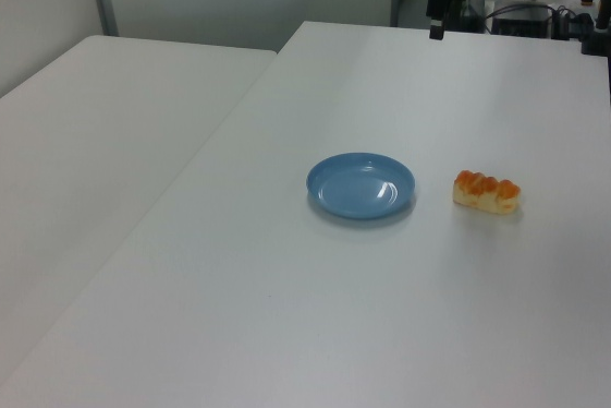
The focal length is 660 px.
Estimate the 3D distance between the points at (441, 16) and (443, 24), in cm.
3.4
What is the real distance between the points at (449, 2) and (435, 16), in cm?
3.4
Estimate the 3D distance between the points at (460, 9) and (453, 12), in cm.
1.3
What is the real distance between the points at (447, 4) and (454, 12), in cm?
10.3
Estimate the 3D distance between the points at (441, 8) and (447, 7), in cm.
2.5
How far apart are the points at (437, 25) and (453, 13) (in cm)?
10.2
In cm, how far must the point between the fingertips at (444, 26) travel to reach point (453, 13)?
4.4
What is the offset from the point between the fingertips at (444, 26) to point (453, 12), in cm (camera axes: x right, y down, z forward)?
2.1, -3.0, 2.4
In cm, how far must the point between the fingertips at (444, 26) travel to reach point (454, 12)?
4.4
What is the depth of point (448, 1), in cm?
102.9
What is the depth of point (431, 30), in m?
1.055
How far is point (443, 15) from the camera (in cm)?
101.7
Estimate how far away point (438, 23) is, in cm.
104.3
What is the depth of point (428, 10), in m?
1.021
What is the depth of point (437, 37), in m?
1.060
